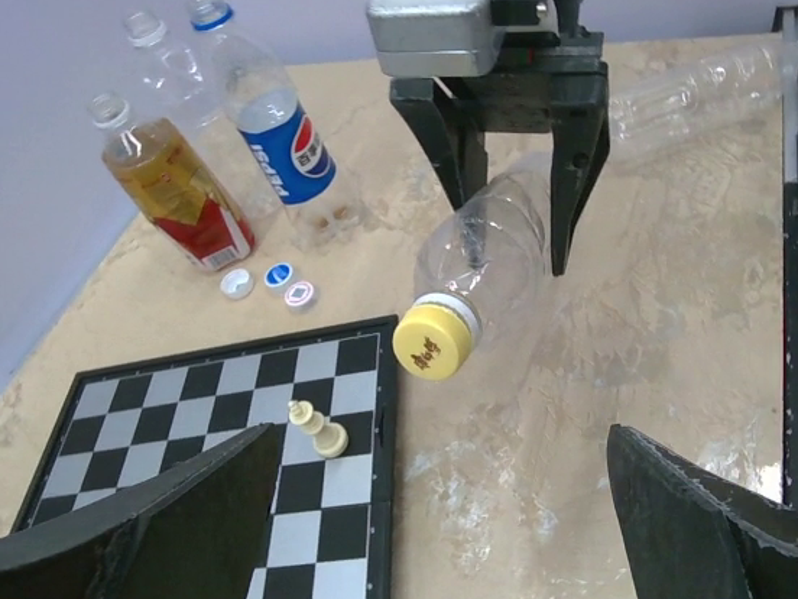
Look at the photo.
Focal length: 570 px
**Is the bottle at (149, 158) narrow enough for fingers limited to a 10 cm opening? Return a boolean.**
true

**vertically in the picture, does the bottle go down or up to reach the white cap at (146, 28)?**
up

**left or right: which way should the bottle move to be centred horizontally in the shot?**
right

